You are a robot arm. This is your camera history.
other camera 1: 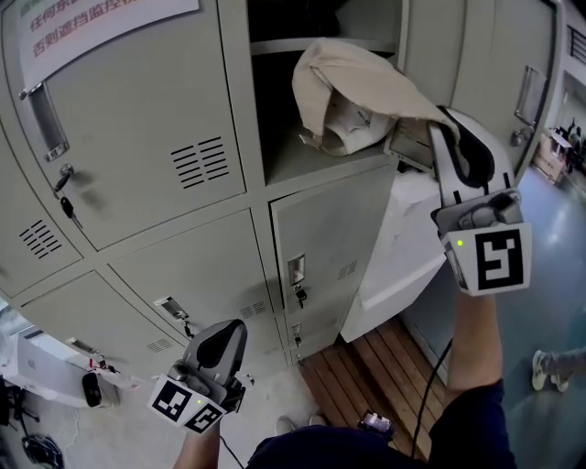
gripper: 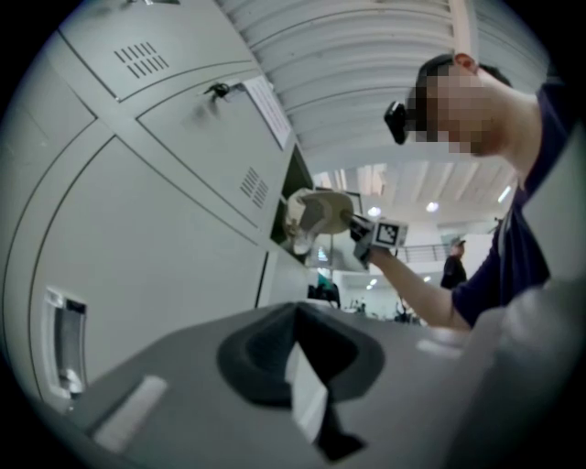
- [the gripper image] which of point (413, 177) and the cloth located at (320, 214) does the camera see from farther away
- Point (413, 177).
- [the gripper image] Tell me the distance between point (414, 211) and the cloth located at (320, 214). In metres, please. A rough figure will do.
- ~5.7m.
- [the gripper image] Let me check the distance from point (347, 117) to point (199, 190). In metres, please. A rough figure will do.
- ~1.7m.
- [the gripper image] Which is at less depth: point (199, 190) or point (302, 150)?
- Point (199, 190).
